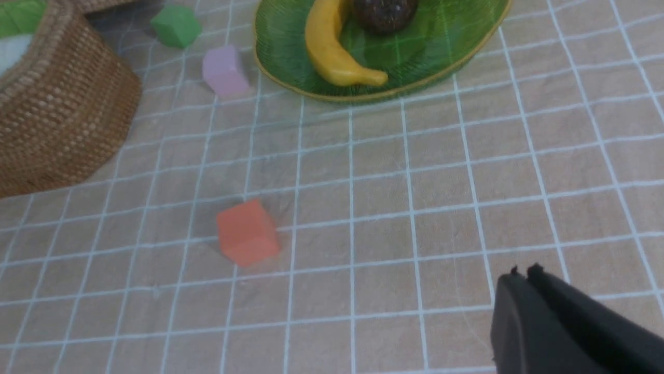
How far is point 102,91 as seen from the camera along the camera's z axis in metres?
0.47

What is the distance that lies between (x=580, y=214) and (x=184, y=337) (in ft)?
0.99

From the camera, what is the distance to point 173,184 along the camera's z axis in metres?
0.45

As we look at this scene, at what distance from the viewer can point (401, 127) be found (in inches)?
16.13

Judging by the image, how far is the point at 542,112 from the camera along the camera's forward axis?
38.0 cm

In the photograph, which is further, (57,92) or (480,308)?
(57,92)

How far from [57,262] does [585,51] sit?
19.77 inches

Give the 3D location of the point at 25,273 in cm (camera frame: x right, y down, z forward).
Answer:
(-29.4, 7.2, 43.7)

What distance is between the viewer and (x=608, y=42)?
0.40 meters

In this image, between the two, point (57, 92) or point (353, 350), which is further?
point (57, 92)

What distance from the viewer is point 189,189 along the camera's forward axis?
0.44m

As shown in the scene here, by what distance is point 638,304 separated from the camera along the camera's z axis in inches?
11.40

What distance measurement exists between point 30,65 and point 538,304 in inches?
17.22

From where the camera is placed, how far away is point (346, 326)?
331 mm

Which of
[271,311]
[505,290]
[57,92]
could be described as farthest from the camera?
[57,92]

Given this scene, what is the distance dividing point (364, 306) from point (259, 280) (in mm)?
89

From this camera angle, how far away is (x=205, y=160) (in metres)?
0.45

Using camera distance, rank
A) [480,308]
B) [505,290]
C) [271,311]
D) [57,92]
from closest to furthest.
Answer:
[505,290], [480,308], [271,311], [57,92]

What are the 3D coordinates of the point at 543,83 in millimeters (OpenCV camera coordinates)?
(168, -93, 394)

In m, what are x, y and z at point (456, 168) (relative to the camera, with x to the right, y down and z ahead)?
(0.091, -0.021, 0.375)

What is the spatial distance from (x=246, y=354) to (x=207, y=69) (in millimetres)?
279

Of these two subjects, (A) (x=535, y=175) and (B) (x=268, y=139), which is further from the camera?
(B) (x=268, y=139)

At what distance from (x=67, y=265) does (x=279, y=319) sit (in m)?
0.22
